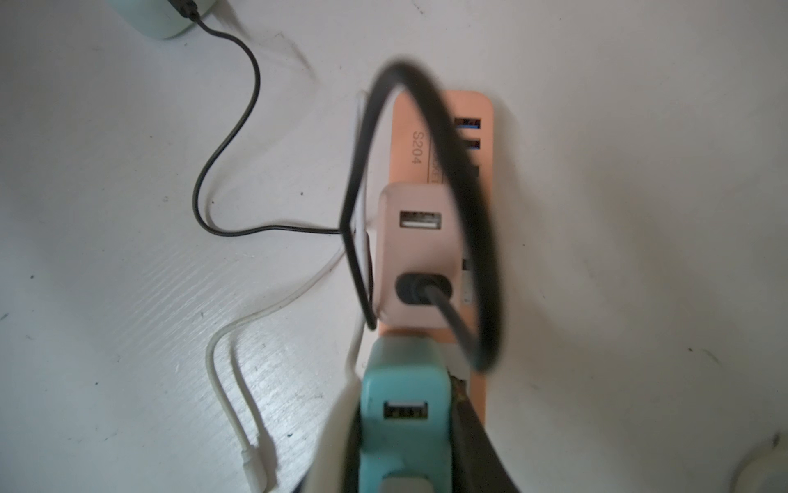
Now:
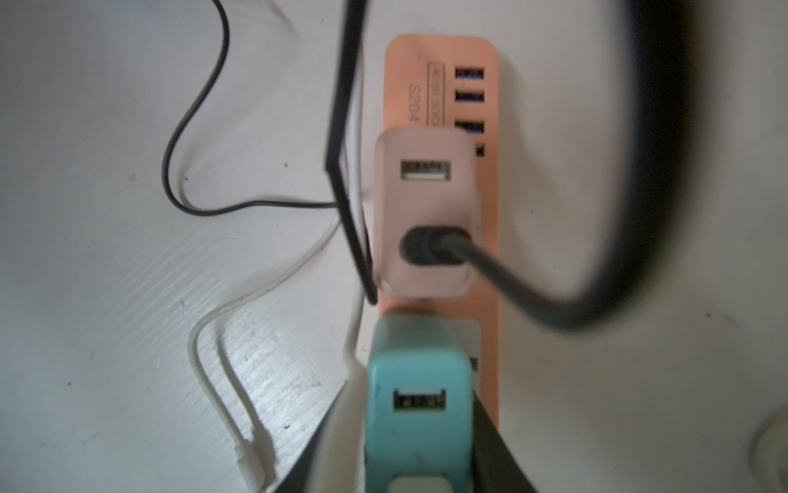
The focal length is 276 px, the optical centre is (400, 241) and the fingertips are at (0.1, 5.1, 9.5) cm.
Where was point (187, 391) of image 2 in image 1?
[201, 396]
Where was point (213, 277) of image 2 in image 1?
[231, 292]
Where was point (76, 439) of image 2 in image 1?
[98, 436]
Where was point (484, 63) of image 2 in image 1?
[481, 115]
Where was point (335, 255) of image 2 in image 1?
[341, 278]
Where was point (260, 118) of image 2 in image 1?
[282, 151]
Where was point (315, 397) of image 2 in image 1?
[317, 409]
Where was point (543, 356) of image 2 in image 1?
[534, 381]
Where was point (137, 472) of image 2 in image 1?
[150, 470]
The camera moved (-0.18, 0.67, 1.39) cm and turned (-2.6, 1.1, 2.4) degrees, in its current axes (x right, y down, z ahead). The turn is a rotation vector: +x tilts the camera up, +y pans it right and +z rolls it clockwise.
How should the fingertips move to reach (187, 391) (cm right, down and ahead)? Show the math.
In image 1: (201, 396)
Lens distortion: small
Corrected for the turn = (201, 396) rotated by (2.6, -1.1, -2.4) degrees = (204, 390)
Shift in x = 204 - 187 = 17 px
Pixels from centre = 204 - 400 = -196 px
Depth = (focal length × move right - pixels from centre × move ahead) / shift = (276 × (-0.18) - (-196) × 1.39) / 17 = (-49.68 - (-272.44)) / 17 = 222.76 / 17 = 13.1 cm
Right of the camera ≈ -10.1 cm
Down from the camera ≈ 6.6 cm
Offset = (right, down, depth) - fingertips = (-10.1, 6.6, 13.1) - (0.1, 5.1, 9.5) = (-10.2, 1.5, 3.6) cm
Between the fingers? no
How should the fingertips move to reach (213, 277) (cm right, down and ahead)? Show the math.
In image 1: (231, 292)
Lens distortion: small
Corrected for the turn = (231, 292) rotated by (2.6, -1.1, -2.4) degrees = (227, 287)
Shift in x = 227 - 213 = 14 px
Pixels from centre = 227 - 400 = -173 px
Depth = (focal length × move right - pixels from centre × move ahead) / shift = (276 × (-0.18) - (-173) × 1.39) / 14 = (-49.68 - (-240.47)) / 14 = 190.79 / 14 = 13.6 cm
Right of the camera = (x - centre x) × depth / focal length = (213 - 400) × 13.6 / 276 = -9.2 cm
Down from the camera = (y - centre y) × depth / focal length = (277 - 241) × 13.6 / 276 = 1.8 cm
Offset = (right, down, depth) - fingertips = (-9.2, 1.8, 13.6) - (0.1, 5.1, 9.5) = (-9.3, -3.3, 4.1) cm
Between the fingers? no
